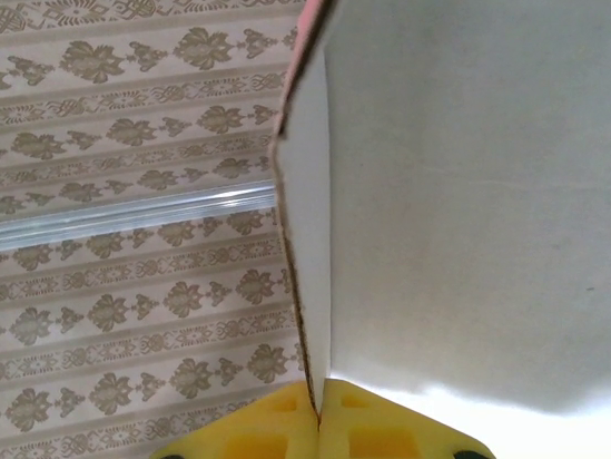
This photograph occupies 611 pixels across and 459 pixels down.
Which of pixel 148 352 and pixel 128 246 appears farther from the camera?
pixel 128 246

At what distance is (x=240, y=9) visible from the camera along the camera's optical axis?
1.634 feet

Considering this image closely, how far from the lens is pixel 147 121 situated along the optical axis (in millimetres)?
645

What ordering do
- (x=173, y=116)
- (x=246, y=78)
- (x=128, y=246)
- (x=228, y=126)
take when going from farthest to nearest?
(x=128, y=246) → (x=228, y=126) → (x=173, y=116) → (x=246, y=78)

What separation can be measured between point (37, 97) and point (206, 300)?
1.371ft

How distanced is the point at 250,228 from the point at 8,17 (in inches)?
19.74

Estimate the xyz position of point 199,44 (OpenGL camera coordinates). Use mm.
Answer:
(-129, 225, -532)

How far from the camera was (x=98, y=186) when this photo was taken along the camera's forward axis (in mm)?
771

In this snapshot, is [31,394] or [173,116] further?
[31,394]

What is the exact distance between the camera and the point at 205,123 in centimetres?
67.3

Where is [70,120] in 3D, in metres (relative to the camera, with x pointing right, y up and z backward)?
(-0.329, 0.152, -0.612)

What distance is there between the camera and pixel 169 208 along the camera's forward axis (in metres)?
0.85

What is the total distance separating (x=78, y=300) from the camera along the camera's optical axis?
2.610 ft

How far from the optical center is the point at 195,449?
0.07 meters

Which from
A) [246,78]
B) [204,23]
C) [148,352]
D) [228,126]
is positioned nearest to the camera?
[204,23]

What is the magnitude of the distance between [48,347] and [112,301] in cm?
13.0

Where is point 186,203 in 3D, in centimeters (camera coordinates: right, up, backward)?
(-23.2, 5.1, -85.1)

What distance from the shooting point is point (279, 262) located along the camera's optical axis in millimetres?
835

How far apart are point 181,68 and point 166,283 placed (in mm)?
409

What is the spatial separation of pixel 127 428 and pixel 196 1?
2.136 ft

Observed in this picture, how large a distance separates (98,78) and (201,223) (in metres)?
0.36

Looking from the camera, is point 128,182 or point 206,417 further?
point 128,182

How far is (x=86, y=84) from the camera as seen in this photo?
55.6 cm
